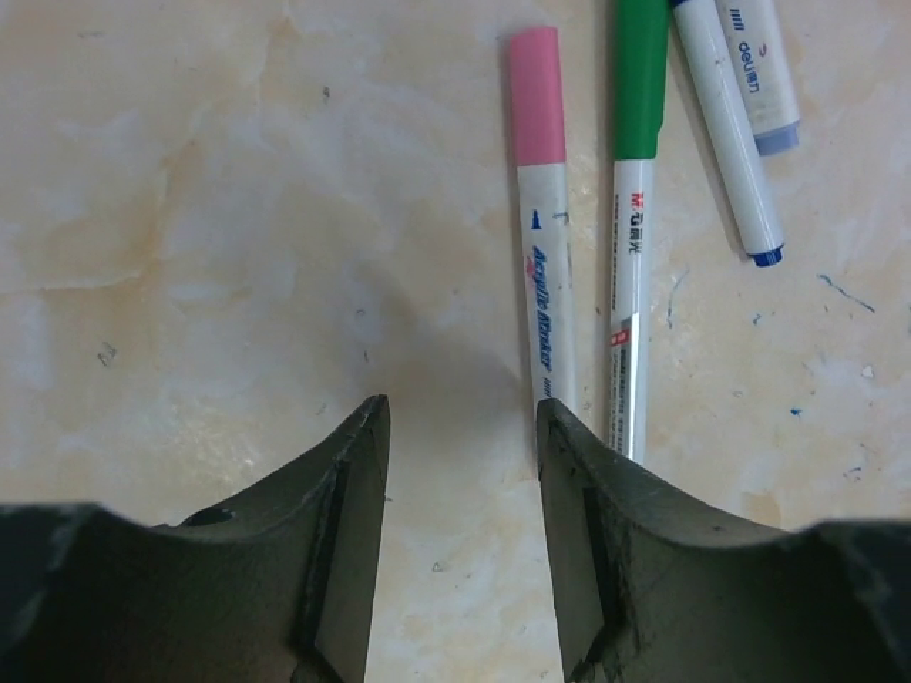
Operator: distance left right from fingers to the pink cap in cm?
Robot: Roughly 1.6 cm to the right.
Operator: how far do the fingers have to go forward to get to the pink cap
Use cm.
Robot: Approx. 5.0 cm.
